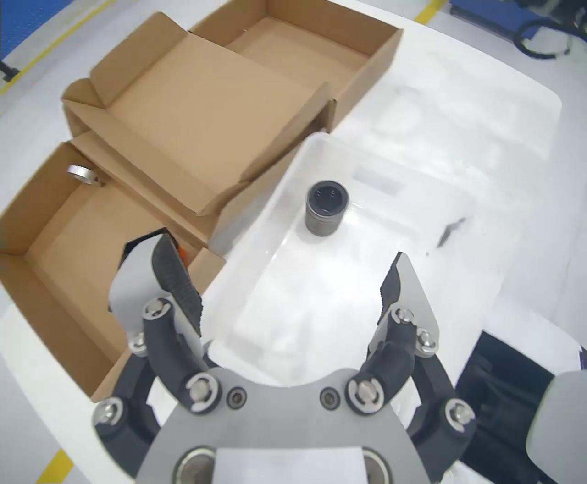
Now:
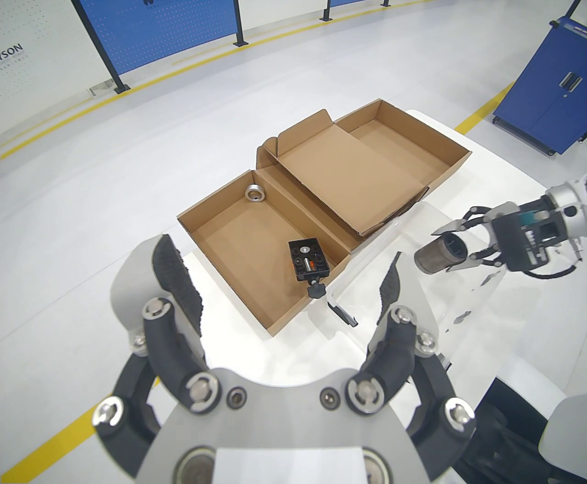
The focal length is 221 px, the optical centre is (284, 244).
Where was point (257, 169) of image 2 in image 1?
[73, 137]
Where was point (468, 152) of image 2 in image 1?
[397, 30]
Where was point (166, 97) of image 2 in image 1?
[57, 68]
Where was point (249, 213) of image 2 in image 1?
[91, 208]
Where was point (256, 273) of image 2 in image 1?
[105, 298]
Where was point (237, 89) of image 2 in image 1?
hidden
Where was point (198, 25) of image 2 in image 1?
out of view
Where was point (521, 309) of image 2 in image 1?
[495, 264]
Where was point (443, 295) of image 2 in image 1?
[375, 270]
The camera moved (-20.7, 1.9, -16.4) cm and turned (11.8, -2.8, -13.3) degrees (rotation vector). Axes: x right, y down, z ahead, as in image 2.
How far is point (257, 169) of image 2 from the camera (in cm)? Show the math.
In image 1: (73, 137)
Lens distortion: too large to triangulate
Depth by eye ≈ 53.6 cm
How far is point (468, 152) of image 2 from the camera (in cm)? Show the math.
In image 1: (397, 30)
Lens distortion: too large to triangulate
Depth by eye ≈ 54.3 cm
